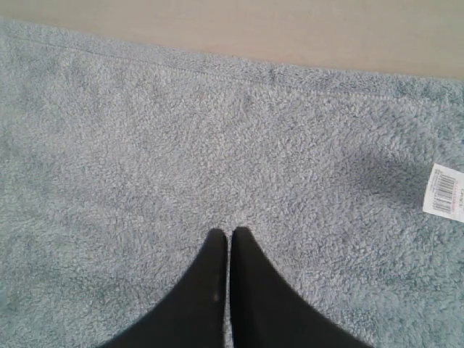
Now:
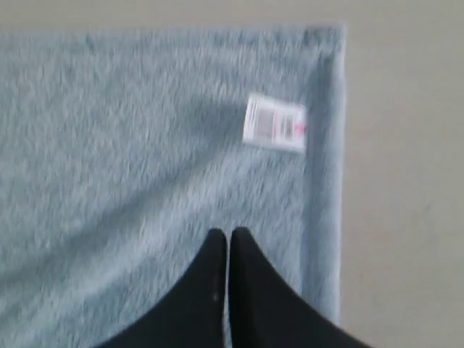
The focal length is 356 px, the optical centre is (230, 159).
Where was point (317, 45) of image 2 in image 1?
out of view
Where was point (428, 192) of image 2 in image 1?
out of view
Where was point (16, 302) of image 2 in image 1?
hidden
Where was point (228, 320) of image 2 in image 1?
on the gripper
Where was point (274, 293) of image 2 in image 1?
on the gripper
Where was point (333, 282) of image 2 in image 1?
out of view
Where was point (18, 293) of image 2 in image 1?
hidden
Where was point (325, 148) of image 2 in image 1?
out of view
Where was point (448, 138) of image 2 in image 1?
out of view
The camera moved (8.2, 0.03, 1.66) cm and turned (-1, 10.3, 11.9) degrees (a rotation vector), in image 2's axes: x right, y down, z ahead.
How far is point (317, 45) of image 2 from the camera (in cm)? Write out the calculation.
In image 1: out of view, so can't triangulate
Depth by eye ≈ 24.3 cm
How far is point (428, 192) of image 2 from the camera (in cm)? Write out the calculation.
In image 1: out of view, so can't triangulate
Depth by eye ≈ 21.7 cm
